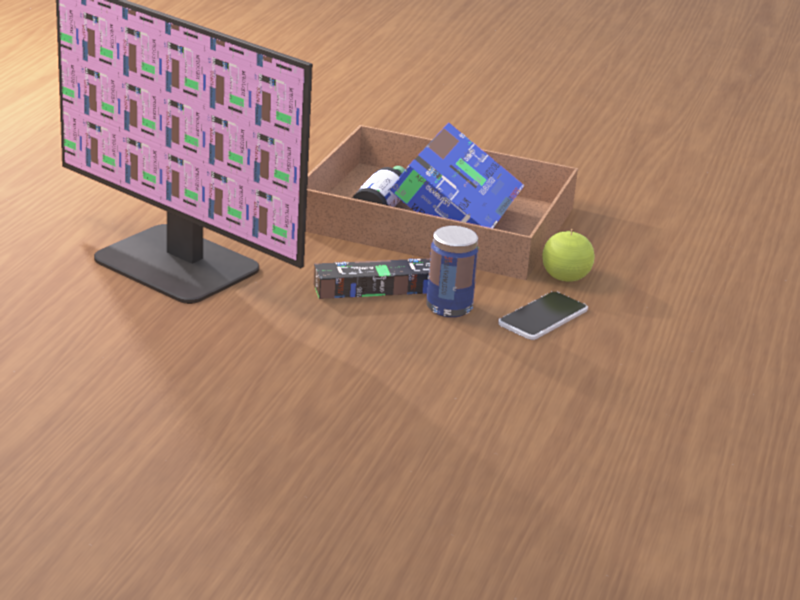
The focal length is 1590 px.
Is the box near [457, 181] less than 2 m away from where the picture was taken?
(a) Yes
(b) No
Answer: (b) No
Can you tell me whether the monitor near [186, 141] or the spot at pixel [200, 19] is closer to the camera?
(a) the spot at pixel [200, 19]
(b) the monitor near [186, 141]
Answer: (b) the monitor near [186, 141]
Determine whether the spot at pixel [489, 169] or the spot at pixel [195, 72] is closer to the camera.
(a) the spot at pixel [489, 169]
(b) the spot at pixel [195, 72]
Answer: (b) the spot at pixel [195, 72]
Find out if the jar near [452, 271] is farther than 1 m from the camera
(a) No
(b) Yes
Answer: (b) Yes
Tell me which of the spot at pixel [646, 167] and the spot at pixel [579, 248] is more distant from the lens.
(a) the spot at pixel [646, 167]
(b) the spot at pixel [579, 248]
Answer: (a) the spot at pixel [646, 167]
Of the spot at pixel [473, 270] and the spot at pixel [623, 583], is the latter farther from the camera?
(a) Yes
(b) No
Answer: (b) No
